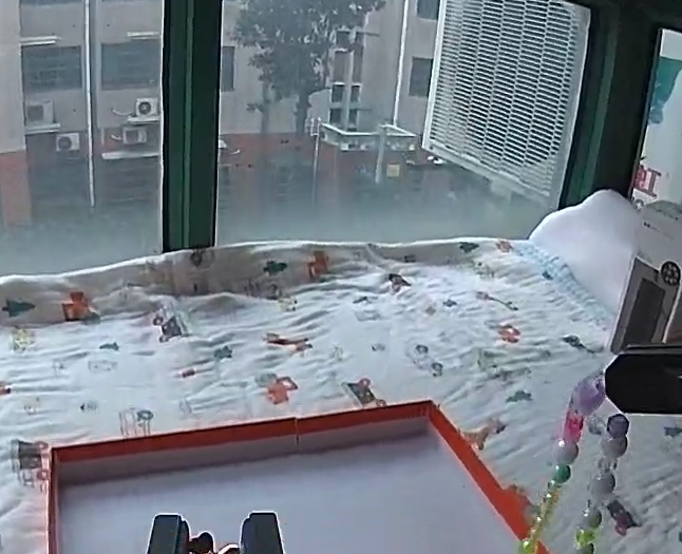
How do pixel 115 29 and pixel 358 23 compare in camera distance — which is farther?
pixel 358 23

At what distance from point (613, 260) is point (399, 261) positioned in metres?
0.287

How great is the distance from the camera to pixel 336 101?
0.731 metres

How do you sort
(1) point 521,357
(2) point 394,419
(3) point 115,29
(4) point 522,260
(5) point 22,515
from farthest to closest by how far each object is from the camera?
(4) point 522,260
(1) point 521,357
(3) point 115,29
(2) point 394,419
(5) point 22,515

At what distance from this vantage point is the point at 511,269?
32.71 inches

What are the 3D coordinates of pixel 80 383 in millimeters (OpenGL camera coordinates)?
(-222, -89, -518)

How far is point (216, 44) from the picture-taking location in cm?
59.8

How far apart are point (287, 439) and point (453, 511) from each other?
136mm

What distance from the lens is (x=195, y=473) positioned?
1.459ft

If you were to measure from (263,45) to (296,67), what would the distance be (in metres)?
0.046

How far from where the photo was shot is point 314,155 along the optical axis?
0.745 m

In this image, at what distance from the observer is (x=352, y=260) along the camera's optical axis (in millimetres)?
781

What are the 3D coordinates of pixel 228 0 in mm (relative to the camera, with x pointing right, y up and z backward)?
(-104, 287, -618)

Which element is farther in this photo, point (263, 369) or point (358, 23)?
point (358, 23)

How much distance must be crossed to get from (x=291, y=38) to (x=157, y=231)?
0.847ft

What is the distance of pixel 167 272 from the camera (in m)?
0.649

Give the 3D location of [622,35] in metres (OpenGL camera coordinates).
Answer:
(0.421, 0.358, -0.845)

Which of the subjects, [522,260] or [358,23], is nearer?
[358,23]

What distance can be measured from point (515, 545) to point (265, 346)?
303 mm

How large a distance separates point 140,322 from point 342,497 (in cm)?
28.5

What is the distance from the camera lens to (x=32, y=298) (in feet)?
1.939

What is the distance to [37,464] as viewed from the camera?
424mm

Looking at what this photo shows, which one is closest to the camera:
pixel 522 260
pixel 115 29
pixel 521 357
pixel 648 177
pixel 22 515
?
pixel 22 515
